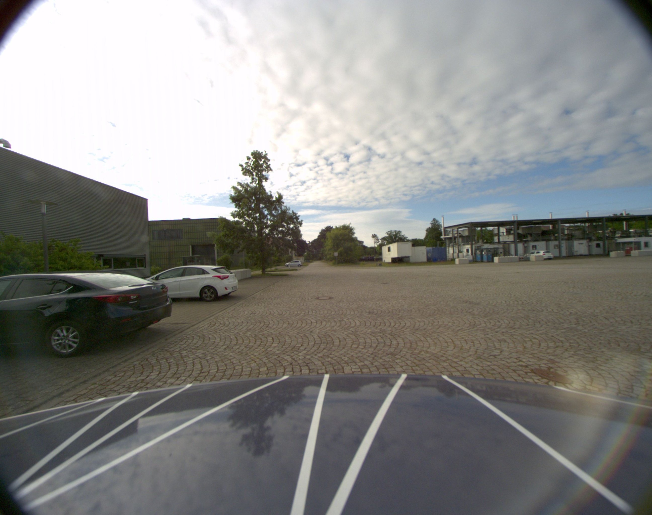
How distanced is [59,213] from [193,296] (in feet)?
51.4

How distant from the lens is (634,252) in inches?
1455

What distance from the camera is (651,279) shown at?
37.5 feet

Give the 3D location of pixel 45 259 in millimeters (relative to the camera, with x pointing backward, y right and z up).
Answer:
(-10981, -13497, 32)

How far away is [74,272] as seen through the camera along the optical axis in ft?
34.9

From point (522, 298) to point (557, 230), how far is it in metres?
48.8

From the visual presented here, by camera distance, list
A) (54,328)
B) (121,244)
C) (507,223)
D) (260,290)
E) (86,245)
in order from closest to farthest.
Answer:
(54,328), (260,290), (86,245), (121,244), (507,223)

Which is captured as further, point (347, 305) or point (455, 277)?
point (455, 277)

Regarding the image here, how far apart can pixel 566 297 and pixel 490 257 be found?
32.7m

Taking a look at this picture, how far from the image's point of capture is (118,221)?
68.2 feet

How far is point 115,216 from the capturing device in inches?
807

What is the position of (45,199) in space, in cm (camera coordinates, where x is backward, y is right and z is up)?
(-1527, -1881, 405)

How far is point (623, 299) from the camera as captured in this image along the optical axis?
307 inches

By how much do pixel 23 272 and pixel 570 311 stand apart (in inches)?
777

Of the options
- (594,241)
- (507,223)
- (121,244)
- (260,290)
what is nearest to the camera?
(260,290)

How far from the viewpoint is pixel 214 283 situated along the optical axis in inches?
358

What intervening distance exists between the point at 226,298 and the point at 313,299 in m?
4.07

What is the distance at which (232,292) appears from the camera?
962cm

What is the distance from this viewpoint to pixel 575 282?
1164 cm

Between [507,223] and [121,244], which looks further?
[507,223]

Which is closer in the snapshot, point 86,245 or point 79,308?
point 79,308

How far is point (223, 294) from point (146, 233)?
21.6m

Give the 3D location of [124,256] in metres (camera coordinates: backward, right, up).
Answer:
(-21.20, -18.78, 0.35)
